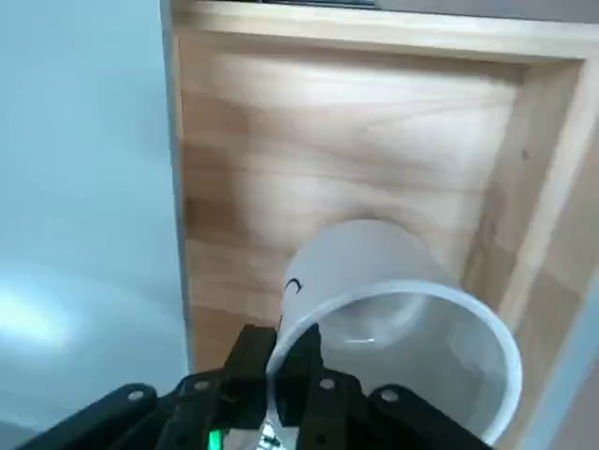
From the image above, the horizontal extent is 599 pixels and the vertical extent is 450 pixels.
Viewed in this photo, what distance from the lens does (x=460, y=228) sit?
306 millimetres

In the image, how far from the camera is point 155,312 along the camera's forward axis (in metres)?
0.215

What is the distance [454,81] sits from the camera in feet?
0.868

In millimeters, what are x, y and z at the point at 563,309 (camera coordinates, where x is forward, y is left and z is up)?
(196, -143, -44)

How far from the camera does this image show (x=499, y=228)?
0.259 metres

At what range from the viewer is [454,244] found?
313mm

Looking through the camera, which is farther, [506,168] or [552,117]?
[506,168]

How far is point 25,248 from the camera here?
0.211 meters

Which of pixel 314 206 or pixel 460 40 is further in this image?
pixel 314 206

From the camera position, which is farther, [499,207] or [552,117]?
[499,207]

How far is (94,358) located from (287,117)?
227mm

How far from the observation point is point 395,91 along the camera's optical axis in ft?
0.903

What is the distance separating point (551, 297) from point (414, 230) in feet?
0.405

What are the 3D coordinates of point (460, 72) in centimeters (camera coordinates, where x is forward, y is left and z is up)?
(26.2, -11.5, 11.4)

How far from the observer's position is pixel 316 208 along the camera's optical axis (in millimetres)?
325

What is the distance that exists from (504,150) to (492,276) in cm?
9.4

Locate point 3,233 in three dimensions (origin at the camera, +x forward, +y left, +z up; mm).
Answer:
(209, 174, -3)

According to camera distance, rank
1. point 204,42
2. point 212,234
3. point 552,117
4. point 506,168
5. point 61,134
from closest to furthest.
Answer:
point 61,134, point 552,117, point 506,168, point 204,42, point 212,234

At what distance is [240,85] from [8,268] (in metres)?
0.206

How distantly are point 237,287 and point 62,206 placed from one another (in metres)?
0.206

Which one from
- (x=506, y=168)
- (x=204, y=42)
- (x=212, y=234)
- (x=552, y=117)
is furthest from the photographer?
(x=212, y=234)

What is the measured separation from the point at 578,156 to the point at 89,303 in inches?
11.47

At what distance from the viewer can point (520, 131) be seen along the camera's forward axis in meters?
0.246
